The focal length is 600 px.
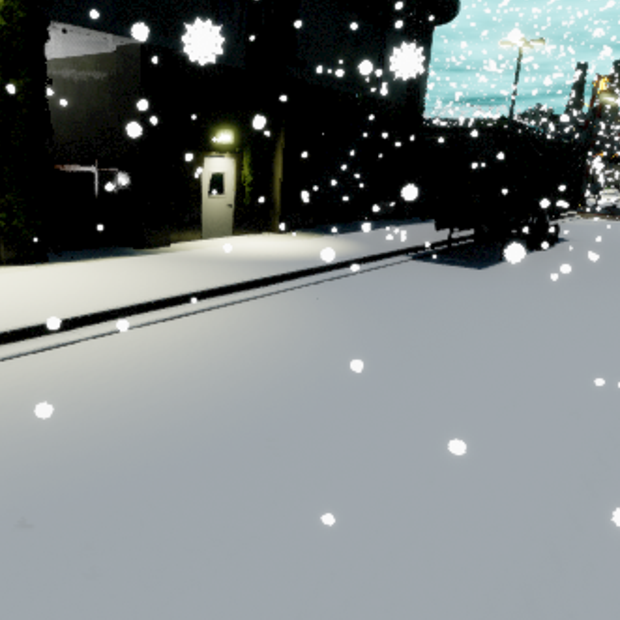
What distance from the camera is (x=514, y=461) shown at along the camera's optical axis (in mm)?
5718

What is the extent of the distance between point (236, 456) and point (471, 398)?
126 inches

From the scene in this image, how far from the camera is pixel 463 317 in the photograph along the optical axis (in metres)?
11.3

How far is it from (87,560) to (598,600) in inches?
129

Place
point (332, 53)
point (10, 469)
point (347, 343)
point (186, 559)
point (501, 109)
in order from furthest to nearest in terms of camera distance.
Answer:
point (501, 109) → point (332, 53) → point (347, 343) → point (10, 469) → point (186, 559)

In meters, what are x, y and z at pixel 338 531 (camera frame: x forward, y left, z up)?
(4.35, -0.19, -1.62)

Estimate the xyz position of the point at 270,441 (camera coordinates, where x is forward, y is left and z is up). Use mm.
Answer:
(5695, 397, -1273)

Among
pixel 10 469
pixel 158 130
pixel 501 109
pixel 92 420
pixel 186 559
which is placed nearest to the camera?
pixel 186 559

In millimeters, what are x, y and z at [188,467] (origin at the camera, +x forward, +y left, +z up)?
(5041, 1066, -1374)

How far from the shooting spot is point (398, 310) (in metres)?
11.5

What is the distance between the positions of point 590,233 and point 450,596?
28.4 metres

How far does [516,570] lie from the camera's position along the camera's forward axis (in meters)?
4.14

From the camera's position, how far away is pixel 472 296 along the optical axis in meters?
13.2

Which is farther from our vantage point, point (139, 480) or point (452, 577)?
point (139, 480)

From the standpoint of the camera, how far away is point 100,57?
51.4ft

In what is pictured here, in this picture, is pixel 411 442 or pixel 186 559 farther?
pixel 411 442

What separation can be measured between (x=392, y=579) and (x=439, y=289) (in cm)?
1042

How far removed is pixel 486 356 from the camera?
8.99 m

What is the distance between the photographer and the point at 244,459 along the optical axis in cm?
526

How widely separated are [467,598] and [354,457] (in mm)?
1840

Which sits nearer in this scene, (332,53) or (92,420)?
(92,420)

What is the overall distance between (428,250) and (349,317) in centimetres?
971

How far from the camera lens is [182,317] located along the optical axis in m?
9.96
